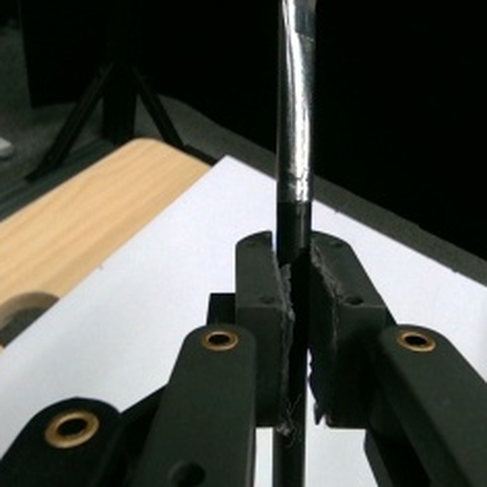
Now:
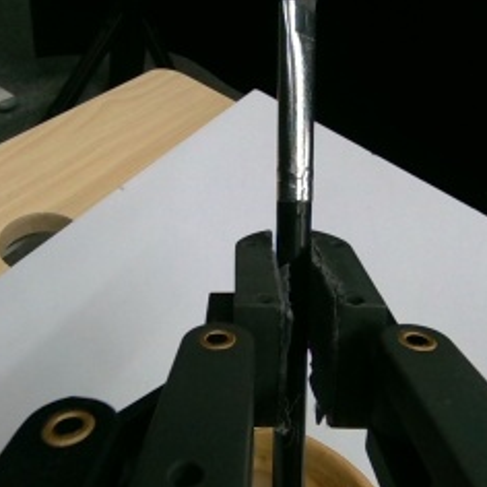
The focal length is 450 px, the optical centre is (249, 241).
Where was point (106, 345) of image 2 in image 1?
hidden
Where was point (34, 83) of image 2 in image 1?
[31, 130]
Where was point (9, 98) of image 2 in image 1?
[7, 146]
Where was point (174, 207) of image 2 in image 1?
[148, 281]
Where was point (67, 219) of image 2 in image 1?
[53, 297]
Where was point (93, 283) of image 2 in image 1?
[74, 361]
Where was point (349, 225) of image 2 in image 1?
hidden
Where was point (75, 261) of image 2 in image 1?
[58, 340]
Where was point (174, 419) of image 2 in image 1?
on the gripper
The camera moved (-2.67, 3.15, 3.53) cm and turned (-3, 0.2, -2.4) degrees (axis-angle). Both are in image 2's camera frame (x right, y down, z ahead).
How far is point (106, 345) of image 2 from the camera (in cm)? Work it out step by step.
Match in image 1: hidden, so can't triangulate
Depth by eye ≈ 21.6 cm
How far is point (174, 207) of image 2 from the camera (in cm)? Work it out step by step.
Match in image 1: (148, 281)
Lens distortion: small
With the camera's turn undone = (148, 281) rotated by (3, -0.2, 2.4) degrees = (146, 253)
Disparity in y = 253 - 207 = 46 px
Pixels from centre = 253 - 241 = 12 px
Depth = (focal length * move down - pixels from centre * move ahead) / disparity = (450 * 3.15 - 12 * 3.53) / 46 = (1417.5 - 42.36) / 46 = 1375.14 / 46 = 29.9 cm
